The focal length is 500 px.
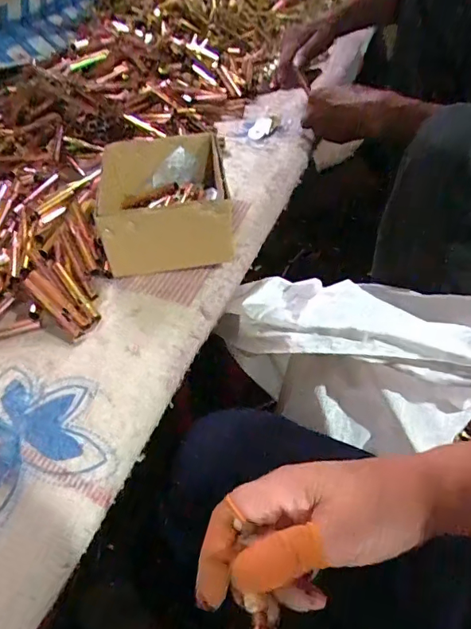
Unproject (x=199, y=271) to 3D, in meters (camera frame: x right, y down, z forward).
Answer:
(-0.037, -0.044, 0.509)

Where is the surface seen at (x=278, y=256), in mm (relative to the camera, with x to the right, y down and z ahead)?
(91, -122, 1047)

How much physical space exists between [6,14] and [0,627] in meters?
0.917

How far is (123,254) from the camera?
49.6cm

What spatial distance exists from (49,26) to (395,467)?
1.012 meters

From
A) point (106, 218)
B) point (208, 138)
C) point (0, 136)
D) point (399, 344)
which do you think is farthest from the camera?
point (0, 136)

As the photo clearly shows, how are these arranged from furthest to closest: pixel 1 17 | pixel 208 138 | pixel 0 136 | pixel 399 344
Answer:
pixel 1 17 > pixel 0 136 > pixel 208 138 > pixel 399 344

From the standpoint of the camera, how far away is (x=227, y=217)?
0.491m

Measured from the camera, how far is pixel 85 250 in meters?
0.514

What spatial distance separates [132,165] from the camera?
0.592 m

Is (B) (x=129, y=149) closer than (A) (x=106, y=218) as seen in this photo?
No

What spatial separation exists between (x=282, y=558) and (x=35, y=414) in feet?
0.741

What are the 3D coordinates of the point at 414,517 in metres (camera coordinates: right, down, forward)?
(0.090, 0.102, 0.249)

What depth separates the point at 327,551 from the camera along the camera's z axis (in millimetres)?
242

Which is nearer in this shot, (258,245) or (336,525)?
(336,525)

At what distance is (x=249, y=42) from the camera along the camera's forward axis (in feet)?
3.267

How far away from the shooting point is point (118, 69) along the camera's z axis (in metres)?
0.743

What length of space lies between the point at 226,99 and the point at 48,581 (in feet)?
2.410

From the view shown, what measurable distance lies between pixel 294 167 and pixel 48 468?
0.514 metres

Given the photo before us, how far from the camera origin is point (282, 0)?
1.135m

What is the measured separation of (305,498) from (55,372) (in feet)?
0.794

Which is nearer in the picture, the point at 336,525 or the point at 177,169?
the point at 336,525

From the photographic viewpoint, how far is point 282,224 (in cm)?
96.4
